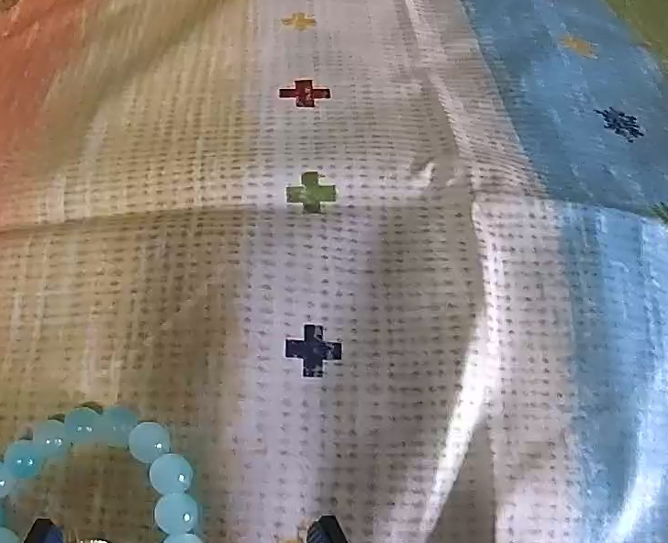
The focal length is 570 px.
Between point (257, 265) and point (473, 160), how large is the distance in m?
0.090

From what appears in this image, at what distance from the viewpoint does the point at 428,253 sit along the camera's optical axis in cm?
18.3

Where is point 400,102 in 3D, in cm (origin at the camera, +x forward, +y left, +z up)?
(22.4, -2.9, 7.0)

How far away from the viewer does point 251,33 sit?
25.1 centimetres

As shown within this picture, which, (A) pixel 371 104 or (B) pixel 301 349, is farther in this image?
(A) pixel 371 104

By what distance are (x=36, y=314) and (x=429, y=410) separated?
13.0cm

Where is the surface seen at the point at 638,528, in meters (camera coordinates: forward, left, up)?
(0.143, -0.099, -0.069)

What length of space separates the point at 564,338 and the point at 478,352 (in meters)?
0.032

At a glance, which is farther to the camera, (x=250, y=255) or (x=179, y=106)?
(x=179, y=106)

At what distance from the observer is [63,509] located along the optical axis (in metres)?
0.135

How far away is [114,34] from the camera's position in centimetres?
25.7

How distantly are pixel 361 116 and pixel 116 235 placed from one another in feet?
0.341

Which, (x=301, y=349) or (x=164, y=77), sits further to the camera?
(x=164, y=77)

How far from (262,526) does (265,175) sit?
0.118 metres

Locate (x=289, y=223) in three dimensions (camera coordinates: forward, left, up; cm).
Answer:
(18.8, 1.4, 1.6)

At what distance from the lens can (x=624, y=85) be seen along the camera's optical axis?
25.0cm

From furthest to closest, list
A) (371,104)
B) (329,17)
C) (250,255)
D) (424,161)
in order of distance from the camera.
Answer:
1. (329,17)
2. (371,104)
3. (424,161)
4. (250,255)

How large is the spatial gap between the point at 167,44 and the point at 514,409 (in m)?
0.215

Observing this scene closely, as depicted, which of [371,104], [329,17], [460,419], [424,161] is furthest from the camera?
[329,17]

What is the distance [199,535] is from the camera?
13.4 centimetres

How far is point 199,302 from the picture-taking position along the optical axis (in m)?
0.171

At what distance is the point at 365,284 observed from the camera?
0.176 meters

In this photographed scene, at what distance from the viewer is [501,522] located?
0.460 ft
